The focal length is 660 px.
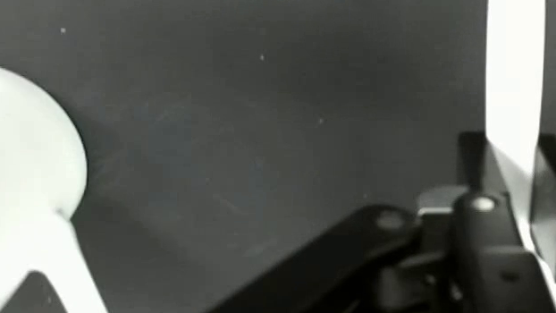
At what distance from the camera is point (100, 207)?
257 millimetres

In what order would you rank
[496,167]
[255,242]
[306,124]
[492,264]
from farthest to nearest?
1. [255,242]
2. [306,124]
3. [496,167]
4. [492,264]

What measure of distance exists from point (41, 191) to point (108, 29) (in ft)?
0.18

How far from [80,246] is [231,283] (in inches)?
2.26

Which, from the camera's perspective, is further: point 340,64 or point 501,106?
point 340,64

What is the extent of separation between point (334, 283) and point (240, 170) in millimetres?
139

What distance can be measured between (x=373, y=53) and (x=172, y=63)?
0.221 feet

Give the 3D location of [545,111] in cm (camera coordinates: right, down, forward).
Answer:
(9.0, -1.5, 21.0)

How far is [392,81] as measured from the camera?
0.707 feet

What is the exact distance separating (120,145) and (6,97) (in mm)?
38

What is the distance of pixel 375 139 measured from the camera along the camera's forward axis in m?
0.23

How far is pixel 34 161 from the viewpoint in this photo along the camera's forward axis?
218mm

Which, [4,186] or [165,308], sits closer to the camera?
[4,186]

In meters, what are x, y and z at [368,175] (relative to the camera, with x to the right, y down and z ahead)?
(0.032, 0.007, 0.232)

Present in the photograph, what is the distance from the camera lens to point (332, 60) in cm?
21.7

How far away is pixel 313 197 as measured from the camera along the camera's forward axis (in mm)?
240

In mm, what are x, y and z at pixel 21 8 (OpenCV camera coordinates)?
(-82, -49, 229)

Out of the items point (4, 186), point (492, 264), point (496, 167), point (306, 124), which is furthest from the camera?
point (306, 124)

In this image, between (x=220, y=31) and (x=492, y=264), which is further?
(x=220, y=31)

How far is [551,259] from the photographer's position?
138 mm

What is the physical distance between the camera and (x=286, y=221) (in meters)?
0.25

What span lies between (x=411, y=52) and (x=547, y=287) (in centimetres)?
12.9

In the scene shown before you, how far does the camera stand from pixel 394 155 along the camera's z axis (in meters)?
0.23
